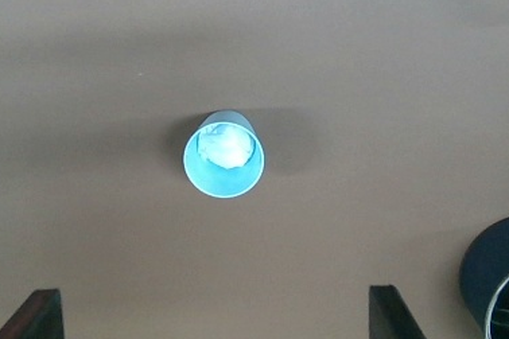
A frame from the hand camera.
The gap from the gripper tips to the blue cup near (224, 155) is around 15.6 in.
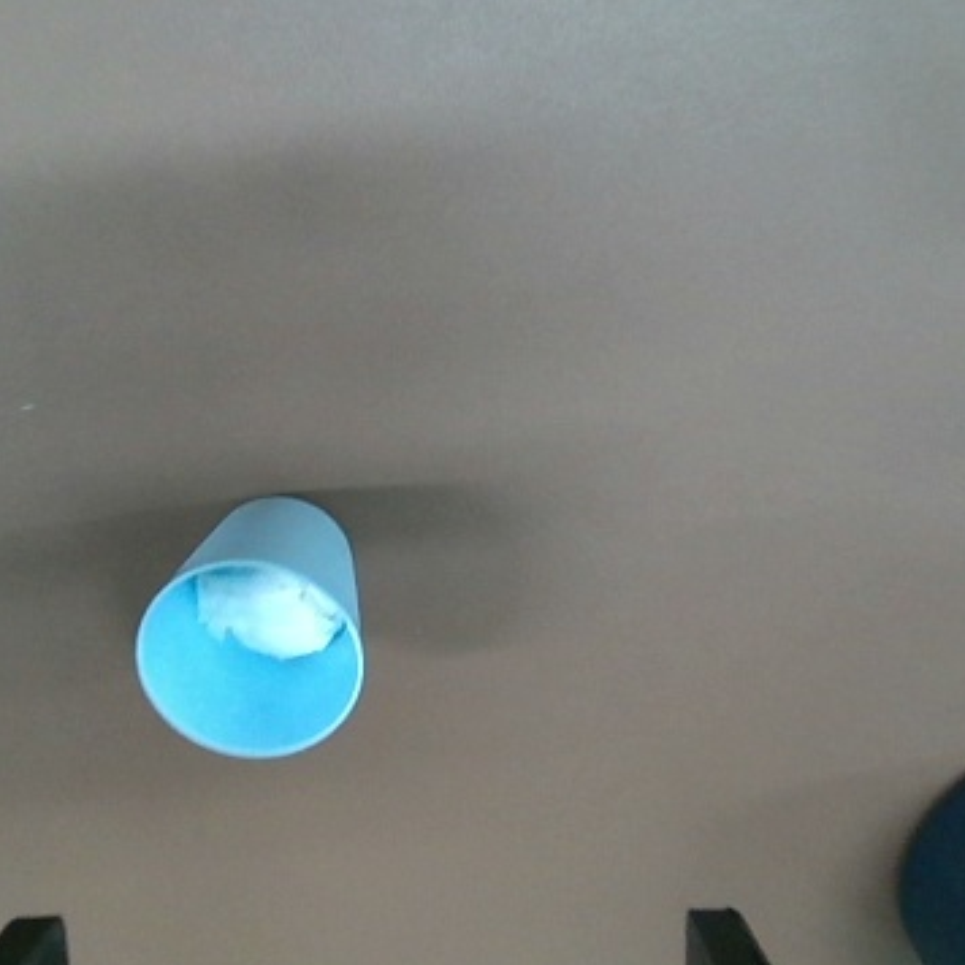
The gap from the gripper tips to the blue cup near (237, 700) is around 9.5 in.
